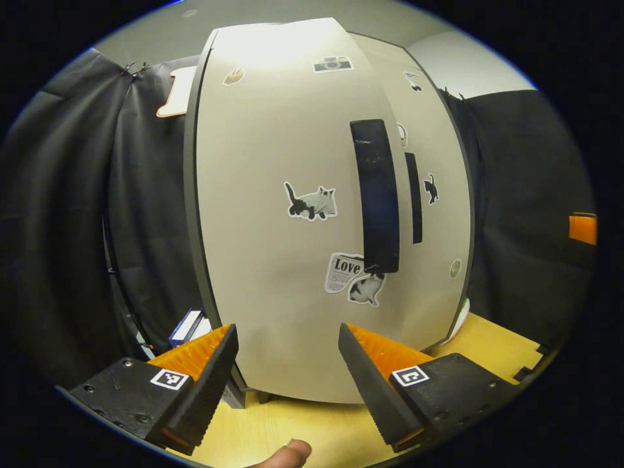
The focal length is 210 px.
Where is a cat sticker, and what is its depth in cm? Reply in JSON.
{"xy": [314, 205], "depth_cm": 23.0}
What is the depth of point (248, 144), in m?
0.22
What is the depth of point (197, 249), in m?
0.24
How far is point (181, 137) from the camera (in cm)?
53.8
